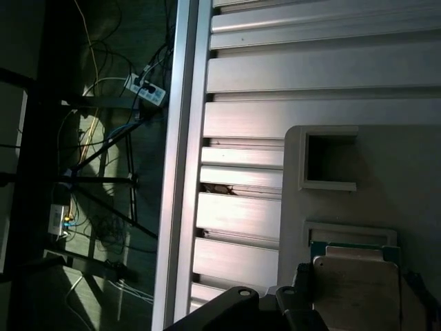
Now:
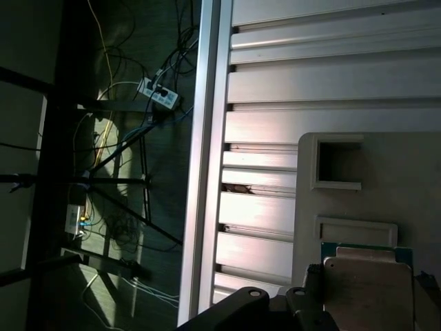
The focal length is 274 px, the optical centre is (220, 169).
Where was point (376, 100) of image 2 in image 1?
[372, 89]
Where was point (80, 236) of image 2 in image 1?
[64, 237]
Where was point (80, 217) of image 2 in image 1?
[64, 217]
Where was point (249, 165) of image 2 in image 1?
[231, 162]
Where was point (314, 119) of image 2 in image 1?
[303, 111]
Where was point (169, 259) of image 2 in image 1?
hidden
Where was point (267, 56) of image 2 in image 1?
[250, 40]
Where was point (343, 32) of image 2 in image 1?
[335, 13]
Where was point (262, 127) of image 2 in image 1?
[244, 119]
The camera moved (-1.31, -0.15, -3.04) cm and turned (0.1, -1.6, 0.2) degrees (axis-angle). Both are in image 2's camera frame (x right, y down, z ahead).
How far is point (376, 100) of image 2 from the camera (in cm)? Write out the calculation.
Same point in image 1: (372, 89)
Lens distortion: small
With the camera's turn undone = (372, 89) rotated by (-0.1, 1.6, -0.2) degrees = (382, 88)
Parallax in y = 88 − 100 = -12 px
Pixels from centre = 88 − 169 = -81 px
Depth = (focal length × move down − pixels from centre × move ahead) / parallax = (274 × (-0.15) − (-81) × (-3.04)) / (-12) = (-41.1 − 246.24) / (-12) = -287.34 / (-12) = 23.9 cm
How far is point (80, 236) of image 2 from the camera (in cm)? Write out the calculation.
Same point in image 1: (64, 237)
Lens distortion: small
With the camera's turn undone = (64, 237) rotated by (-0.1, 1.6, -0.2) degrees = (74, 237)
Parallax in x = 74 − 80 = -6 px, too small to triangulate
Estimated depth ≈ 129.3 cm
